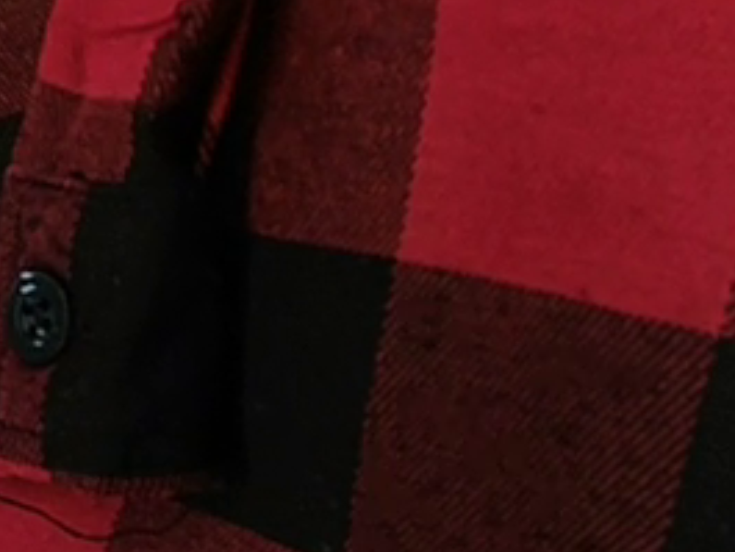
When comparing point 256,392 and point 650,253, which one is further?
point 256,392

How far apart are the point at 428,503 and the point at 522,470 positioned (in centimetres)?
1.3

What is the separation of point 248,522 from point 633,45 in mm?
76

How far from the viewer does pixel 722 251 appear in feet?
0.281

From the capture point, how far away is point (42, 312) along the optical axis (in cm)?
12.2

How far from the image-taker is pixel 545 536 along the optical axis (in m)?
0.095

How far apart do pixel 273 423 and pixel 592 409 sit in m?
0.043

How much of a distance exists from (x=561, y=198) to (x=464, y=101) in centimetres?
1.6

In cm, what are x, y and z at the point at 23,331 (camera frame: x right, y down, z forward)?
(-4.7, 0.7, 12.4)

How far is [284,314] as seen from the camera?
11.6cm

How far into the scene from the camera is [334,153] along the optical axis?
112mm

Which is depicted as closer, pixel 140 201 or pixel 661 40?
pixel 661 40

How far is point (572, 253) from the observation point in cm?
9.4

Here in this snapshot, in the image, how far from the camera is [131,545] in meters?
0.131

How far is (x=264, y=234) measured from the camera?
11.7cm

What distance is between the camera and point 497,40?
3.87 inches

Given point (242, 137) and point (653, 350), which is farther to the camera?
point (242, 137)

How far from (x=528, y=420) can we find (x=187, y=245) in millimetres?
46

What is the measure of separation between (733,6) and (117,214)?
74 mm

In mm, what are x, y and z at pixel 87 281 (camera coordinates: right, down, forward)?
(-36, 0, 118)

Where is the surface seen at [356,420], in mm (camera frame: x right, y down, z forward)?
(-1, 17, 111)
